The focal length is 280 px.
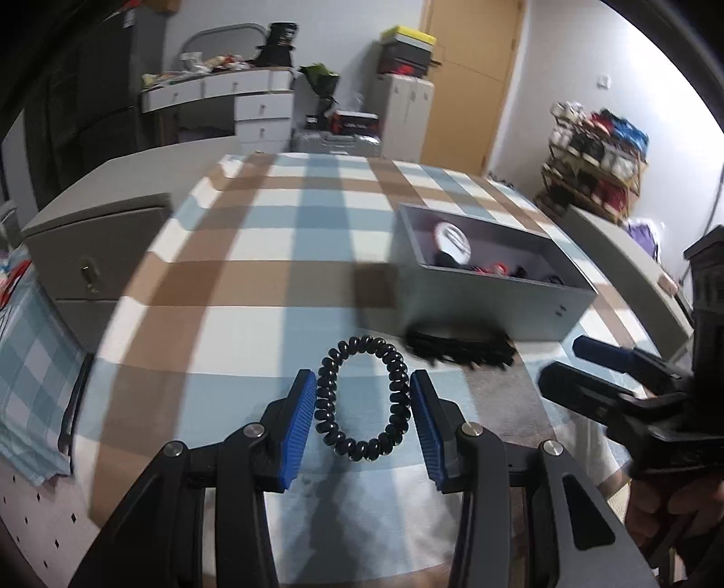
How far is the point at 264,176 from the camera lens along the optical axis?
420 millimetres

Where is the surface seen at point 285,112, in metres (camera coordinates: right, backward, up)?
(-0.445, -1.273, 1.135)

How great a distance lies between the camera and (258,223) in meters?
0.300

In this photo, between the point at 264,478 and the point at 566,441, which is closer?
the point at 264,478

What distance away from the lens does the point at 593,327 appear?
0.838 ft

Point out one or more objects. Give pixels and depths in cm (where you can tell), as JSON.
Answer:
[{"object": "grey box", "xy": [493, 301], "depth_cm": 18.4}, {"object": "plaid tablecloth", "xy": [235, 253], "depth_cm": 25.3}, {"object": "black spiral hair tie", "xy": [362, 403]}]

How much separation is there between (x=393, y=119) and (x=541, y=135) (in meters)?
1.255

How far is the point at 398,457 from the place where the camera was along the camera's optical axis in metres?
0.142

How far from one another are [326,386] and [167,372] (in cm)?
12.0

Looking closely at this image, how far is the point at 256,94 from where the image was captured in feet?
3.755

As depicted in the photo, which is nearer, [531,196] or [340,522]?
[340,522]

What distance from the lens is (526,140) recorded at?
171.5 cm

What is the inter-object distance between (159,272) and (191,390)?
141 mm

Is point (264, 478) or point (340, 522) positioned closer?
point (264, 478)

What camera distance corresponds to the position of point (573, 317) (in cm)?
20.4

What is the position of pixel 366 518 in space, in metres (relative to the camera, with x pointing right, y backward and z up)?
(0.002, -0.114, -0.108)

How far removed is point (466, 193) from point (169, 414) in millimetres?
568

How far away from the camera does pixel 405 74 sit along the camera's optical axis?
1.256 metres
